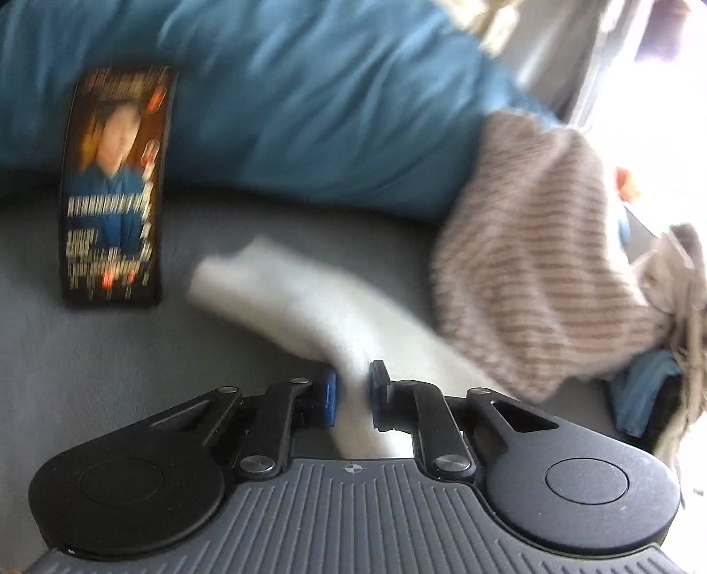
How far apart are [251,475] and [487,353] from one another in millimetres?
211

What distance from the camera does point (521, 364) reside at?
0.232 metres

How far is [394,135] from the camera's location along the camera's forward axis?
0.252m

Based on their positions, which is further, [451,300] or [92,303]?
[451,300]

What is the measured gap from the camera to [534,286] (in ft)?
0.840

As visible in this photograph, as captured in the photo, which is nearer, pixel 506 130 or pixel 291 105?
pixel 291 105

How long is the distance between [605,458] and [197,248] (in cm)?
25.8

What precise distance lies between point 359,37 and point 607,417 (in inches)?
17.36

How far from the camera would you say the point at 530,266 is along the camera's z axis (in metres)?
0.263

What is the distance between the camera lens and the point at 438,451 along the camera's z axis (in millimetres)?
67

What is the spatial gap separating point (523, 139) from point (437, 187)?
0.103m

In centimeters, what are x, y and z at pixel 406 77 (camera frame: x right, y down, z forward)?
(4.4, -18.5, 24.2)

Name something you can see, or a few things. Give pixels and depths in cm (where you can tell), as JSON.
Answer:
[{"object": "dark printed box", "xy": [112, 186], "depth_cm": 15.2}, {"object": "white sleeve", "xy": [283, 300]}, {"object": "blue quilt", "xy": [309, 97], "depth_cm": 20.9}]

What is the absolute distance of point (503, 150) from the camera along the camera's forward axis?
264mm

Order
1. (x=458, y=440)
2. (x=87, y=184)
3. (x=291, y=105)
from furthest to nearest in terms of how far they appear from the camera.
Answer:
(x=291, y=105)
(x=87, y=184)
(x=458, y=440)

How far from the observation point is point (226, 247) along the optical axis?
239 millimetres

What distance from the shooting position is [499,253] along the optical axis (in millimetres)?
266

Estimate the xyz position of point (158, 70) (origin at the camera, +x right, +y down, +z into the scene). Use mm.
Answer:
(-125, -139, 146)
